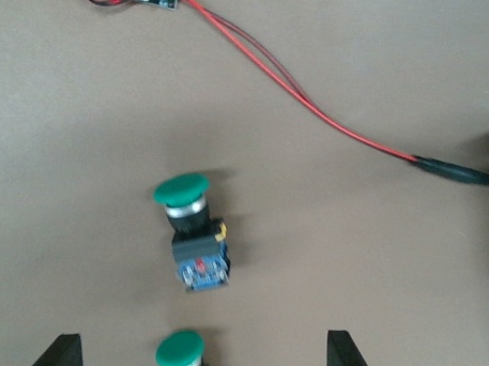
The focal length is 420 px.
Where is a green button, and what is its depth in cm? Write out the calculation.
Location: (183, 189)
Endpoints: (155, 199), (209, 181)
Size in pixels = sqrt((209 - 155)^2 + (199 - 181)^2) = 57 px
Actual size ≈ 3.7 cm
Depth = focal length * actual size / size in pixels = 420 * 3.7 / 57 = 27.3 cm
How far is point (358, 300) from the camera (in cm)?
32.4
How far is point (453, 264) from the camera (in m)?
0.311
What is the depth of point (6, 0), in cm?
26.4
